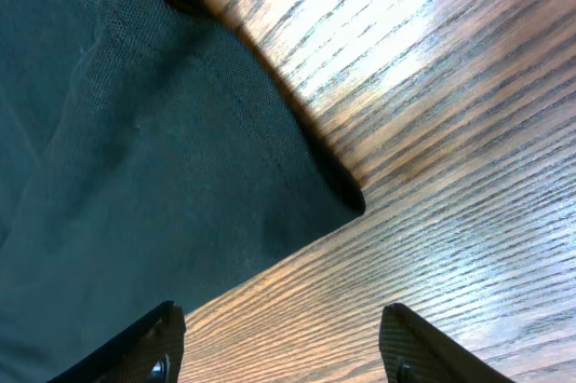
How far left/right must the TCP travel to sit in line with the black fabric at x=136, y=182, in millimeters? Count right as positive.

-69

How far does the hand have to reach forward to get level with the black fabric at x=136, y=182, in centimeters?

8.1

